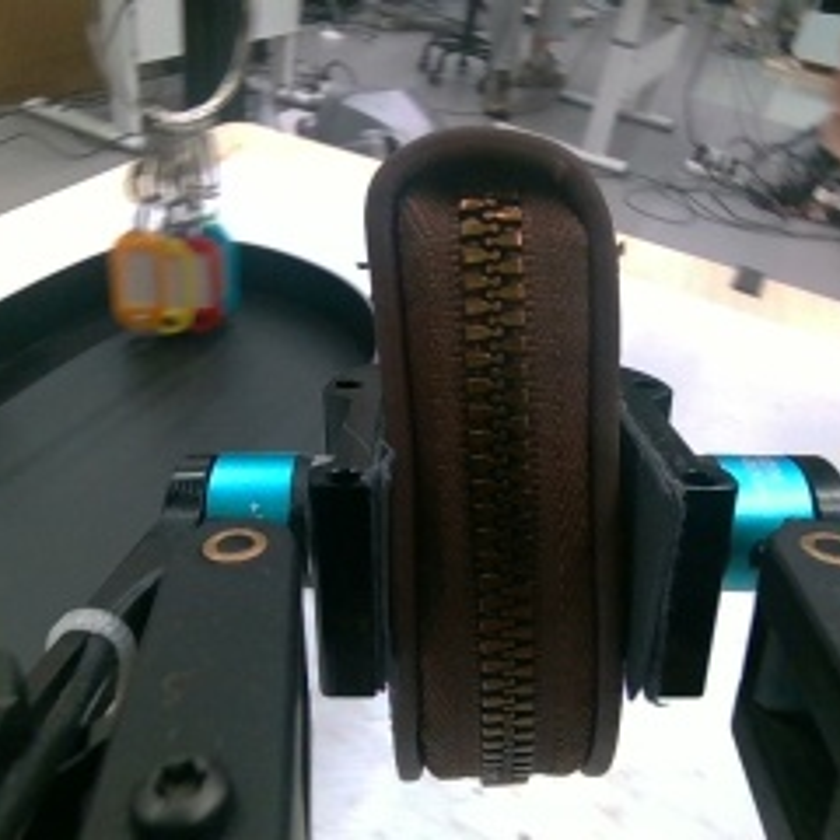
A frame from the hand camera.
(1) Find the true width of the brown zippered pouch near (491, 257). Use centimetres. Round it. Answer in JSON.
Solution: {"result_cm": 3}
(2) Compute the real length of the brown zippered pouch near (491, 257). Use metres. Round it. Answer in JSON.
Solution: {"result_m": 0.08}
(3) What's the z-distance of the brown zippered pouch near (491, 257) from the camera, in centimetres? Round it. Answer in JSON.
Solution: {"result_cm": 8}
